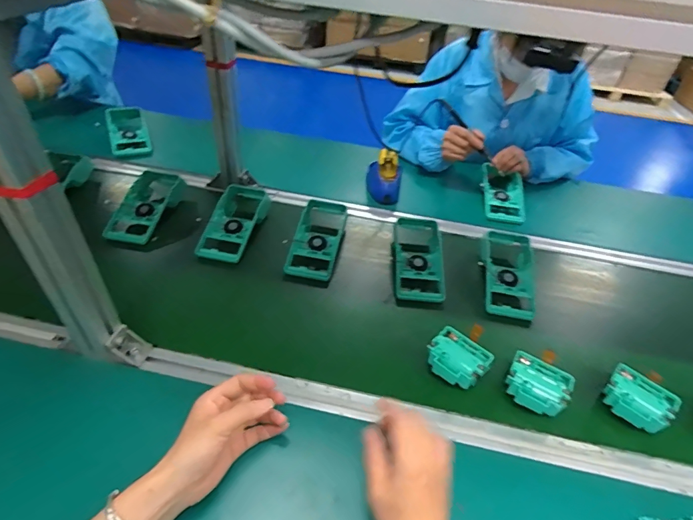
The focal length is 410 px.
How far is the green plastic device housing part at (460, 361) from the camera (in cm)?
56.7
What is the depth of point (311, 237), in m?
0.747
